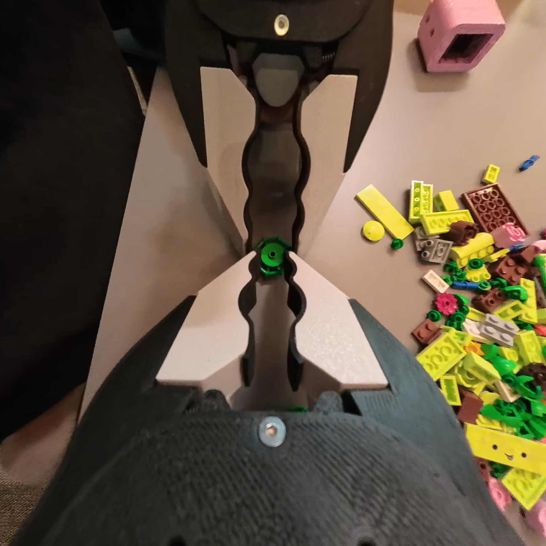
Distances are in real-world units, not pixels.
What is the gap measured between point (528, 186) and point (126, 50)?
36.1 cm

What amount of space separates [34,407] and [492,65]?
49.9cm

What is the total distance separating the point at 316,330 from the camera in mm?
79

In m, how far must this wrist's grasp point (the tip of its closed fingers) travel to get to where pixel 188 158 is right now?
0.104

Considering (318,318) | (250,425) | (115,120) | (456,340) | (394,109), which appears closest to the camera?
(250,425)

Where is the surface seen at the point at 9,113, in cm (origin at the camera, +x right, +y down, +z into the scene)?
(-15.3, -9.3, 13.3)

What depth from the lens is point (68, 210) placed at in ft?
0.506

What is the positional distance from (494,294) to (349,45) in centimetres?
17.3

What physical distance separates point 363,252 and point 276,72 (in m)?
0.120

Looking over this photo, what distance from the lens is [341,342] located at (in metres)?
0.075

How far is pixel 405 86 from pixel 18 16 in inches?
10.81

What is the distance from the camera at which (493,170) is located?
0.613ft

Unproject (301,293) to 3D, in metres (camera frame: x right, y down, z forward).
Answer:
(0.012, 0.009, 0.096)

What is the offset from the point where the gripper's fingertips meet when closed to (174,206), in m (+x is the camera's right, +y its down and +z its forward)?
(-0.073, -0.035, 0.017)

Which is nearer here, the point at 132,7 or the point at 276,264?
the point at 276,264

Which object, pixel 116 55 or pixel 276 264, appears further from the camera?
pixel 116 55

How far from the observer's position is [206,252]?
16.2 cm

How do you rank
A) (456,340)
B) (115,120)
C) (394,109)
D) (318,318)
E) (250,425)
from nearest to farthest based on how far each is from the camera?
(250,425) → (318,318) → (456,340) → (115,120) → (394,109)

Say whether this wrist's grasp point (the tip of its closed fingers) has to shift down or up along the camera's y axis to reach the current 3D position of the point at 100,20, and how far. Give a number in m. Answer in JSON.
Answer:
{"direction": "up", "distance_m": 0.165}

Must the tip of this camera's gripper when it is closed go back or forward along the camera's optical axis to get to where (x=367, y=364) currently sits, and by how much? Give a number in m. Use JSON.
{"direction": "back", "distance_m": 0.085}

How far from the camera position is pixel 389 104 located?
202 millimetres

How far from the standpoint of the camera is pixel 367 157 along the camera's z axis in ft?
0.617

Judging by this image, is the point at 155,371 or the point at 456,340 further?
the point at 456,340

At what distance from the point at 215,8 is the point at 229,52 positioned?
18 mm

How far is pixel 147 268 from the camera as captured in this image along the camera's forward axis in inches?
6.19

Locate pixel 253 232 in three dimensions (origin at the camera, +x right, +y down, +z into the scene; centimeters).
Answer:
(-1.4, -3.0, 16.8)

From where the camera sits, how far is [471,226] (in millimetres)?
160
